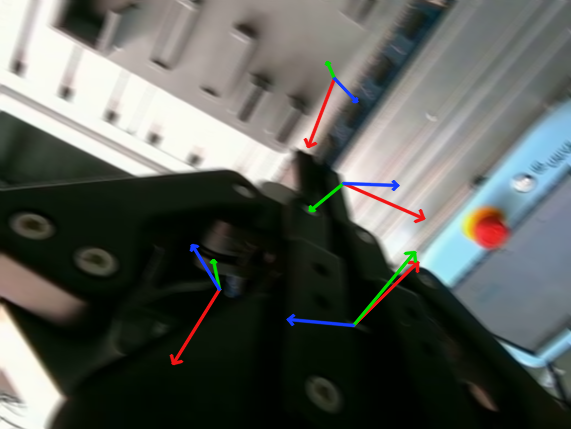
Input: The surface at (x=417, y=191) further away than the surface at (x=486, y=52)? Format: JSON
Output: {"result": true}
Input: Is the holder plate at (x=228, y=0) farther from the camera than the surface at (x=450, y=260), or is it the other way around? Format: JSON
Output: {"result": "surface at (x=450, y=260)"}
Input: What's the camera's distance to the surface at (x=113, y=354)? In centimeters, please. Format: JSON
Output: {"result_cm": 7.4}
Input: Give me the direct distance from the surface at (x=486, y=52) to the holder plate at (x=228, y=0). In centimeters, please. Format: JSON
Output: {"result_cm": 21.0}
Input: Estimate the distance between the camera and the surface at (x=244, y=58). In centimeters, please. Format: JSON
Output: {"result_cm": 33.3}
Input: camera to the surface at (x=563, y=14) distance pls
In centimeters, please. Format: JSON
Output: {"result_cm": 34.1}
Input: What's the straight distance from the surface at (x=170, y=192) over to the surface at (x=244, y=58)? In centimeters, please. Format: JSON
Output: {"result_cm": 26.0}
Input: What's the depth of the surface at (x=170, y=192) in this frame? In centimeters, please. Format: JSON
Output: {"result_cm": 10.0}
